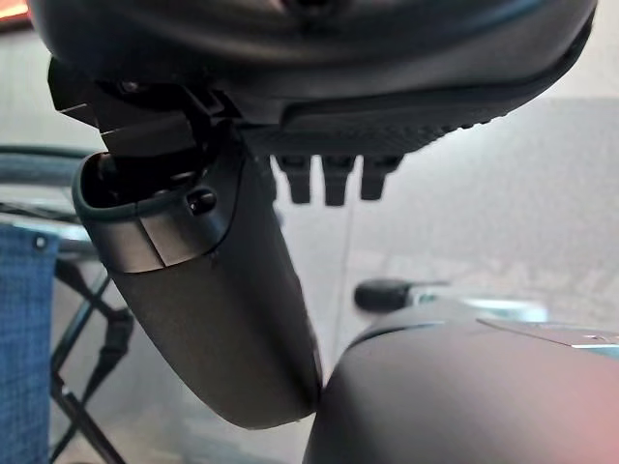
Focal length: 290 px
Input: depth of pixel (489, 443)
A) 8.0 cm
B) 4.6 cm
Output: A
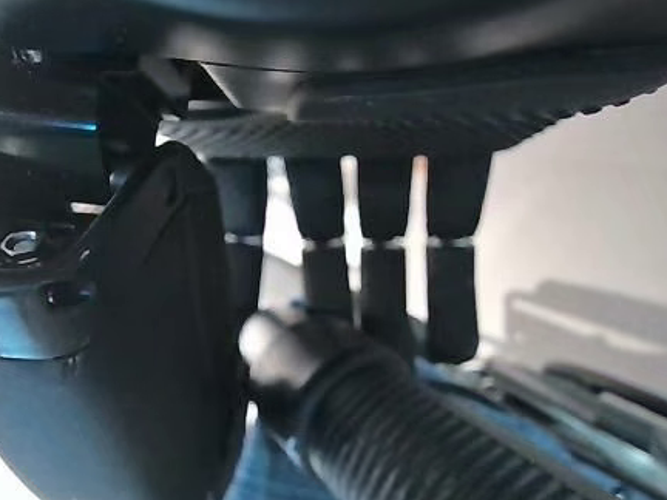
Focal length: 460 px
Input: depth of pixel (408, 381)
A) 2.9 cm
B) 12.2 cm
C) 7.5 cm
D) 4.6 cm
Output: C
